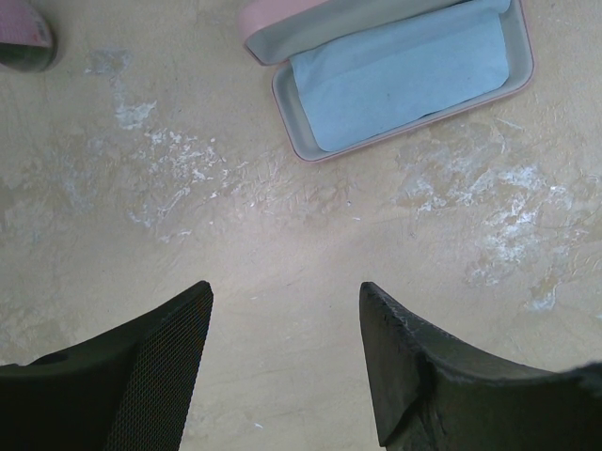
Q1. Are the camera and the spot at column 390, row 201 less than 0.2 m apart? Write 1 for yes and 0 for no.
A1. 0

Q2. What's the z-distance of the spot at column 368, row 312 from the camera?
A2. 0.129 m.

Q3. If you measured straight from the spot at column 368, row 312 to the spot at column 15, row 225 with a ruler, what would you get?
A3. 0.309 m.

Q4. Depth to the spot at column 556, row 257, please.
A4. 0.271 m.

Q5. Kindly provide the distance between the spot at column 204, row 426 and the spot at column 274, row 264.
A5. 0.171 m.

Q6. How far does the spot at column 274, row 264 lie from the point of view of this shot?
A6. 0.288 m.

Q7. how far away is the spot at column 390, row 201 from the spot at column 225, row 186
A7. 0.124 m.

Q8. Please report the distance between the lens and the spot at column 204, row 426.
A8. 0.330 m.

